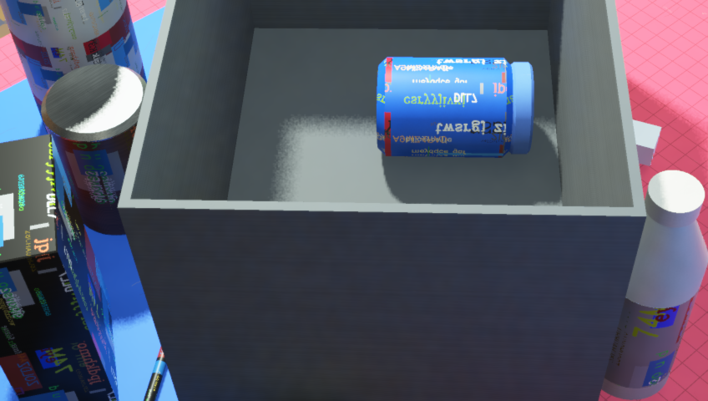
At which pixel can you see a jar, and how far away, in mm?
(454, 107), 809 mm

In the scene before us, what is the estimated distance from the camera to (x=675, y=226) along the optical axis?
611 mm

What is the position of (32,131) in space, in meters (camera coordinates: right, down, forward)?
(-0.257, -0.055, 0.901)

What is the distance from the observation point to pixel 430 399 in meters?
0.69

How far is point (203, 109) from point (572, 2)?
0.882ft

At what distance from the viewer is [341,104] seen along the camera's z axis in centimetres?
90.3

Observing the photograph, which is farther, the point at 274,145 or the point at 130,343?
the point at 274,145

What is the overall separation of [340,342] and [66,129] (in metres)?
0.25

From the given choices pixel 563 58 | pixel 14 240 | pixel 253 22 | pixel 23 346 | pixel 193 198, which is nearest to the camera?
pixel 14 240

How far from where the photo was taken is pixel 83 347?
68.0 centimetres

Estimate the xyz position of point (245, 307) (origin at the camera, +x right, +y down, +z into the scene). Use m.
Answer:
(-0.060, 0.059, 0.624)

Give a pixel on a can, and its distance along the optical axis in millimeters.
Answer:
(95, 136), 747 millimeters

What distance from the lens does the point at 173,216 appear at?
565 mm

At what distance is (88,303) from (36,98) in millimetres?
240

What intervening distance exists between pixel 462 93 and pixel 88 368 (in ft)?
1.06

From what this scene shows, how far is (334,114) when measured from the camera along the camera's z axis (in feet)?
2.94

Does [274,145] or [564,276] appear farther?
[274,145]

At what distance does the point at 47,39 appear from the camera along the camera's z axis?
0.79 meters

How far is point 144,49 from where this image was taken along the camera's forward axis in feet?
3.14
